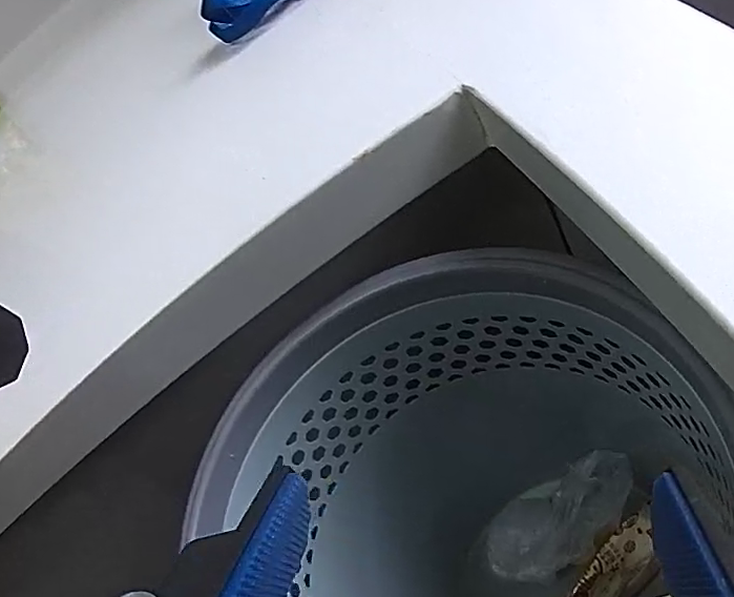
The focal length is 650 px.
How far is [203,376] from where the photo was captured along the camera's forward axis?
0.314 m

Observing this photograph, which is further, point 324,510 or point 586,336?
point 324,510

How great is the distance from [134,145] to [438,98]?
0.699 ft

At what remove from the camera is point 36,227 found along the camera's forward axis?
1.308 ft

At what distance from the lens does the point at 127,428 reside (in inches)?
12.35

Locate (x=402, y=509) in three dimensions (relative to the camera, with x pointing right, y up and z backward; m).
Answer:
(0.021, -0.138, -0.408)

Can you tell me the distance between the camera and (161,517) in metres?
0.370

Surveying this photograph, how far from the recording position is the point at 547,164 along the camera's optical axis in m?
0.216

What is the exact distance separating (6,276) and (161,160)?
14.4 cm

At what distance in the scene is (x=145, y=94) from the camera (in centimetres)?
42.0

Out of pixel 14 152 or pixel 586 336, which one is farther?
pixel 14 152

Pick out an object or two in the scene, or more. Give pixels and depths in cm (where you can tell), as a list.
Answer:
- grey perforated trash basket (267, 456)
- snack wrapper (619, 561): 38.0 cm

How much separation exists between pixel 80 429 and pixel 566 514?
0.313 meters

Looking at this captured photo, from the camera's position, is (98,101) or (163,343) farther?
(98,101)

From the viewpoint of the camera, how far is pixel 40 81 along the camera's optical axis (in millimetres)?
633

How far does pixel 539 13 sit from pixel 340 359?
192mm

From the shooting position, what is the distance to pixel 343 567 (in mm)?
369

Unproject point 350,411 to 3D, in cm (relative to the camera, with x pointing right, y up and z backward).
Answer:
(-1.0, -6.1, -35.0)
